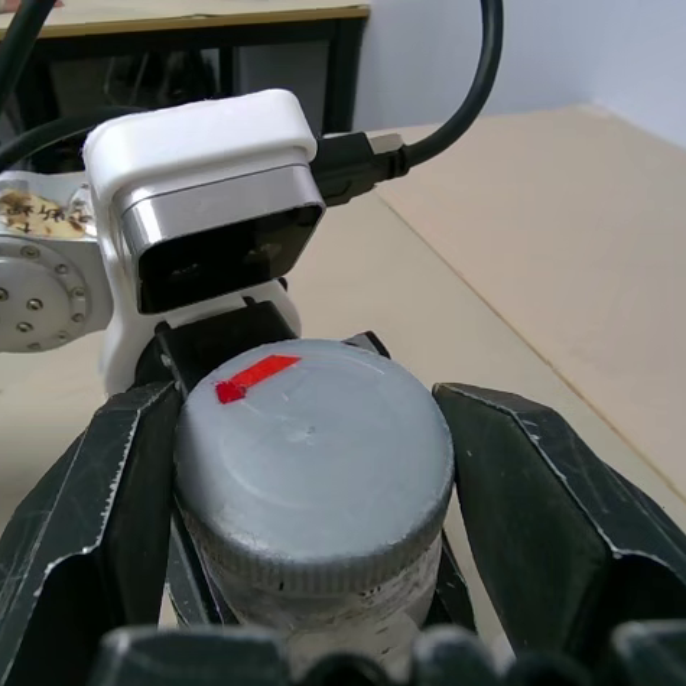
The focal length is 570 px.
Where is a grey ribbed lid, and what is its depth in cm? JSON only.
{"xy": [315, 464], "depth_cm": 8.6}
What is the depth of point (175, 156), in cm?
11.0
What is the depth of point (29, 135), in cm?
15.1
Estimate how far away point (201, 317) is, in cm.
16.0
